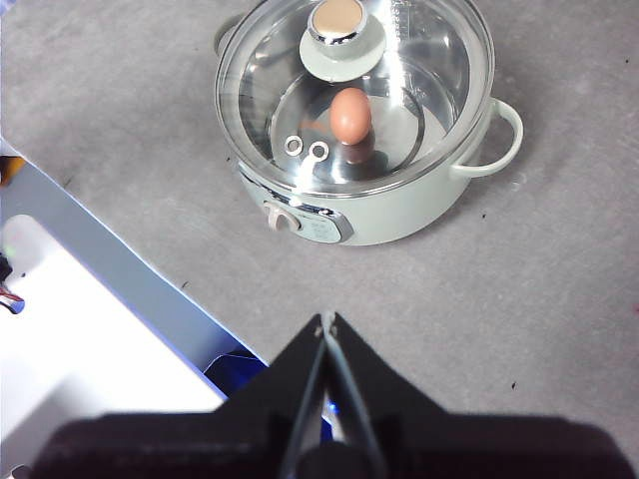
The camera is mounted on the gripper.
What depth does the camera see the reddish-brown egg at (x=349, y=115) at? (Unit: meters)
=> 0.370
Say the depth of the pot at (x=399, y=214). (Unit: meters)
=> 0.390
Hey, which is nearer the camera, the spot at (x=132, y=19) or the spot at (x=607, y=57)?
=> spot at (x=607, y=57)
